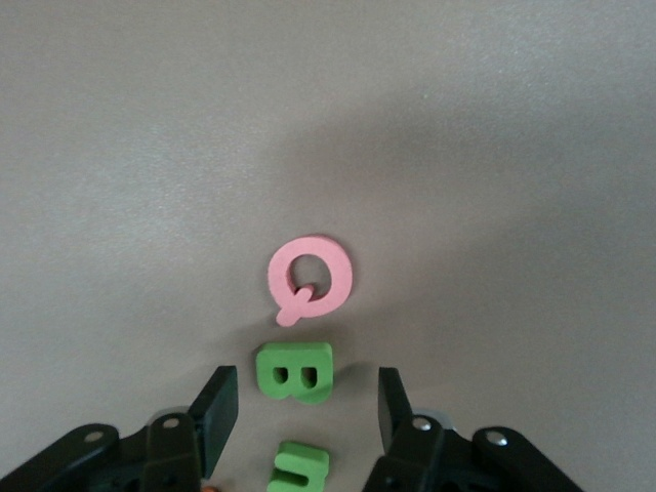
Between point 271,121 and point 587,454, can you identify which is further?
point 587,454

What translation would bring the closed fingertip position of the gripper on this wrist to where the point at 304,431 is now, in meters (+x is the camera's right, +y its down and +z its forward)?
(-0.001, 0.019, 0.013)

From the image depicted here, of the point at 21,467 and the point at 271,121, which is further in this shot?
the point at 271,121

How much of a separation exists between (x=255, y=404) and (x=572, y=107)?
17.7 cm

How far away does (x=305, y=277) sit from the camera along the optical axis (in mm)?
161

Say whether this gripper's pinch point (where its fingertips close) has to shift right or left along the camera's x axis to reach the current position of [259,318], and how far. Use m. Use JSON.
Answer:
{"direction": "left", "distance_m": 0.020}

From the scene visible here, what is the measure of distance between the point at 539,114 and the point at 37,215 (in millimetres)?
201

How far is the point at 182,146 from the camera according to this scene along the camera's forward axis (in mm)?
153

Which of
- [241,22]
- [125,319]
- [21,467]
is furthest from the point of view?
[125,319]

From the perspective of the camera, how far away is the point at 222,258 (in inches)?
6.38

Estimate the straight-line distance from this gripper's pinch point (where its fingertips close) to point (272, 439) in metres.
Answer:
0.031

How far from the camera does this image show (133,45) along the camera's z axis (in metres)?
0.146

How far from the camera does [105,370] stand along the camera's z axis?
0.172m

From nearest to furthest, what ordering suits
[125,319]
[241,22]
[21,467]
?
[21,467] < [241,22] < [125,319]

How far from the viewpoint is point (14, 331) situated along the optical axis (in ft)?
0.553

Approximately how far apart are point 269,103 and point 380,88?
42mm

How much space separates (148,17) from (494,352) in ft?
0.621

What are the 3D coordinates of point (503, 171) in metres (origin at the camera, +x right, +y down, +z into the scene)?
(0.067, -0.031, 0.154)

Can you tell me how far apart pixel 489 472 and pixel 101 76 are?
7.16 inches

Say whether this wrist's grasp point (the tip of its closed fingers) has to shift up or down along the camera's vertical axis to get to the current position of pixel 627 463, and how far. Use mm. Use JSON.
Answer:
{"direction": "down", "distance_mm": 34}

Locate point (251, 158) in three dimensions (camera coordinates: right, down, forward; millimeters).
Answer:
(-31, -36, 154)

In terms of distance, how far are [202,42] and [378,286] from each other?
0.377 feet

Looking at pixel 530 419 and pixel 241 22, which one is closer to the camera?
pixel 241 22

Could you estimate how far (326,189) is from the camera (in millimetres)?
156

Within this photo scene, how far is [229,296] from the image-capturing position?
0.165 metres

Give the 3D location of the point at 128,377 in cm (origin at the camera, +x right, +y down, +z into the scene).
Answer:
(-8.9, 5.6, 17.3)

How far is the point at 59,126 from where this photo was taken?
152 millimetres
